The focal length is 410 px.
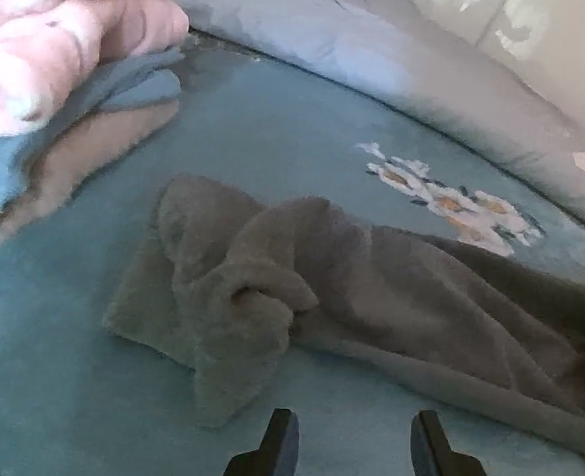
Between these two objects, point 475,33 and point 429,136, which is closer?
point 429,136

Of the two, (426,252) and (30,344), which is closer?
(30,344)

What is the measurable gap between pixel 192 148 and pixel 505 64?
1692mm

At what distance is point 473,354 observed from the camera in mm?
218

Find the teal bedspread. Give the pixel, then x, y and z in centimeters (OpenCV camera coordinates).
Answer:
(14,410), at (-12.6, 6.6, 13.5)

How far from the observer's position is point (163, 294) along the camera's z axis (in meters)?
0.186

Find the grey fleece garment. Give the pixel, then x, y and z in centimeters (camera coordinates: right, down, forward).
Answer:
(343, 298), at (2.7, 3.2, 21.3)

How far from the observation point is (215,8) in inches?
20.62

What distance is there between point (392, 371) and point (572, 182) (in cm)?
49.8

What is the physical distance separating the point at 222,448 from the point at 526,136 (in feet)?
1.923

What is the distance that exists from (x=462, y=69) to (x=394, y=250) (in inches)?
23.84

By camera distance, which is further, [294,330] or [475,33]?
[475,33]

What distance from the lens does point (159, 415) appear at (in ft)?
0.519

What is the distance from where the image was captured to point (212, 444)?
0.156 meters

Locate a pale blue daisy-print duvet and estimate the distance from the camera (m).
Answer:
[343, 27], 0.571 m

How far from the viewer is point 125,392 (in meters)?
0.161

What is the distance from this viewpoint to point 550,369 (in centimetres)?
24.0

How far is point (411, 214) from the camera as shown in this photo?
35.4 cm

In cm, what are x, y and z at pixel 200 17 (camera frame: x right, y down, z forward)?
(-14.4, -33.2, 52.9)

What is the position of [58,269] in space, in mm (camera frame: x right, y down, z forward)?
(-129, 11, 195)
